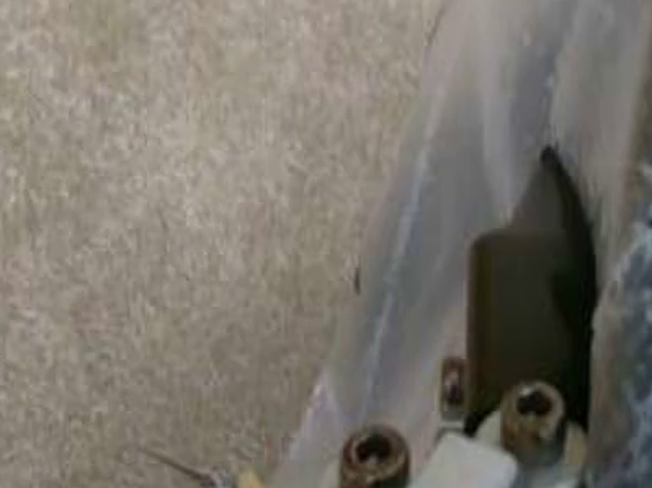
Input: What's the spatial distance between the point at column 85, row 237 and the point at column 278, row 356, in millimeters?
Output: 109 mm.
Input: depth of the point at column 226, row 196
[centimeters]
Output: 47.3 cm.
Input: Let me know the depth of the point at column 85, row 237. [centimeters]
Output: 44.9 cm.
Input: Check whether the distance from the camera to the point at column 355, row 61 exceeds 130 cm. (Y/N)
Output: N.
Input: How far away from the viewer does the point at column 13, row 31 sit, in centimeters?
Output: 47.9 cm.
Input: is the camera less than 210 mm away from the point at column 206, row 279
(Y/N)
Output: N.
